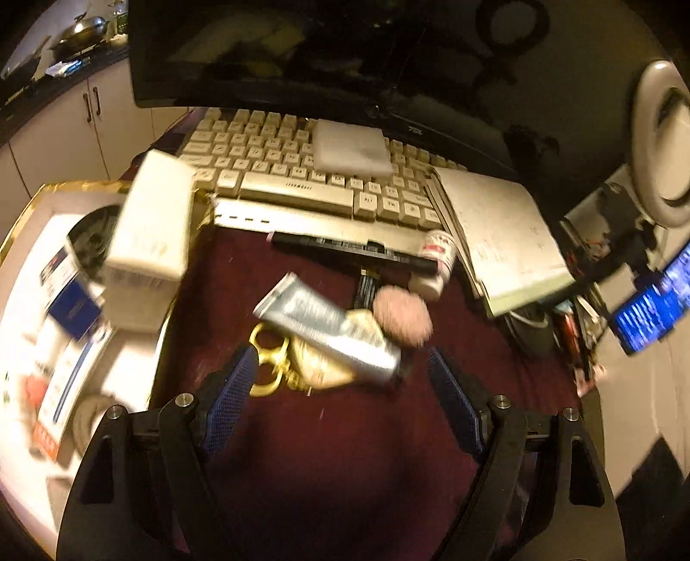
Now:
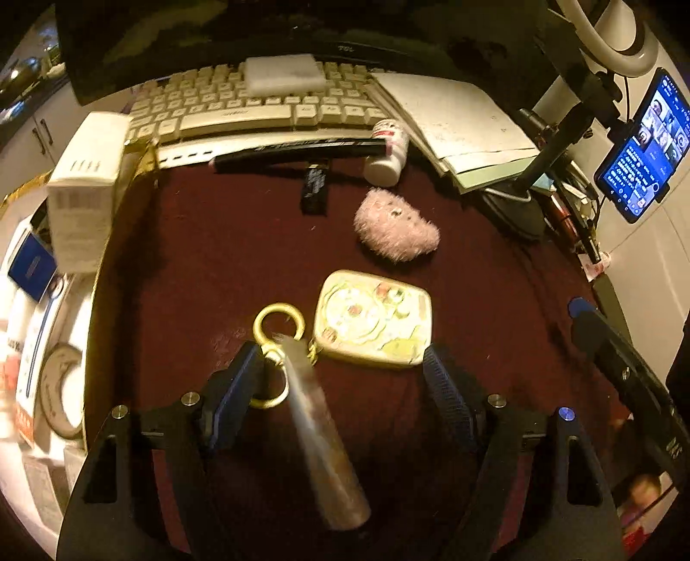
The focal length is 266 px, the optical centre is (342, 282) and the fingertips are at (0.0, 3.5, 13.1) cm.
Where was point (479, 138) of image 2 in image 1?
[516, 255]
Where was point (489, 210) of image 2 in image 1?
[507, 330]
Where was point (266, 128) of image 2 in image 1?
[326, 210]
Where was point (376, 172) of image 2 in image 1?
[420, 288]
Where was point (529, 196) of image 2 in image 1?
[546, 320]
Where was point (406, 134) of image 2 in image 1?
[454, 250]
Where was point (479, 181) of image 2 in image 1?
[507, 305]
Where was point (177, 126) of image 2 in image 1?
[237, 182]
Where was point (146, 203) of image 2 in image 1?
[200, 262]
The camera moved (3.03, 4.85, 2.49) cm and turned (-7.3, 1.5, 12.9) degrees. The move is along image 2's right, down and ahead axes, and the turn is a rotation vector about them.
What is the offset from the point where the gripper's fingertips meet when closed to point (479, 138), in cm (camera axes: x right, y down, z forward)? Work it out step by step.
Same point in image 1: (516, 255)
Lens distortion: too large to triangulate
Depth ≈ 22.3 cm
Right of the camera ≈ 14.5 cm
Down from the camera ≈ -15.2 cm
Offset = (right, down, depth) - fingertips = (14.5, -15.2, 22.3) - (0.0, 3.5, 13.1) = (14.5, -18.7, 9.2) cm
Between the fingers? no
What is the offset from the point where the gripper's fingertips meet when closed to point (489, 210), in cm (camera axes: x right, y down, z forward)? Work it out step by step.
Same point in image 1: (507, 330)
Lens distortion: too large to triangulate
Depth ≈ 21.9 cm
Right of the camera ≈ 14.0 cm
Down from the camera ≈ -6.8 cm
Offset = (right, down, depth) - fingertips = (14.0, -6.8, 21.9) - (0.0, 3.5, 13.1) = (14.0, -10.3, 8.8) cm
Between the fingers? no
